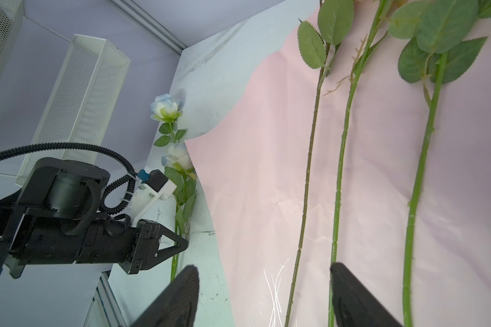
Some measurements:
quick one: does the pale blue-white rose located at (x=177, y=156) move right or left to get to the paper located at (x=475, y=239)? Right
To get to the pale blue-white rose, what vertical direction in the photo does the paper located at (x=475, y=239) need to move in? Up
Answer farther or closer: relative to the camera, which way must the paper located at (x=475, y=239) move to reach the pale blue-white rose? Farther
